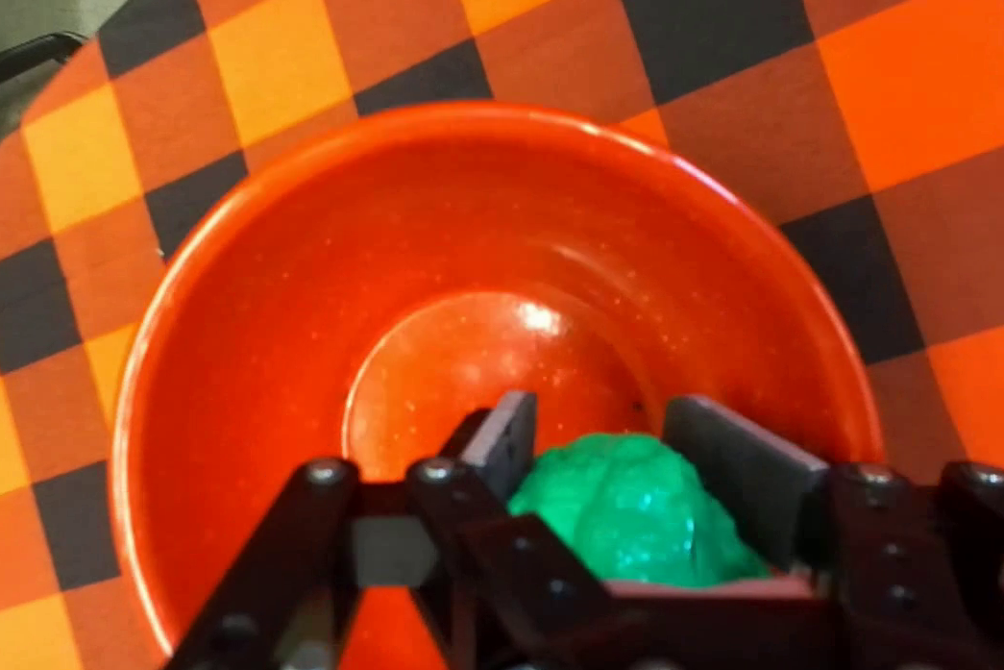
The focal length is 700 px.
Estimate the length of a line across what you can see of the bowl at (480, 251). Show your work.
Actual span ≈ 15.3 cm
Edges: (115, 425), (788, 245)
Apparent span = sqrt((788 - 115)^2 + (425 - 245)^2) = 697 px
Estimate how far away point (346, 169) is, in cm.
15.8
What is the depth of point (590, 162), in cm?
15.0
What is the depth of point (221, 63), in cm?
22.8
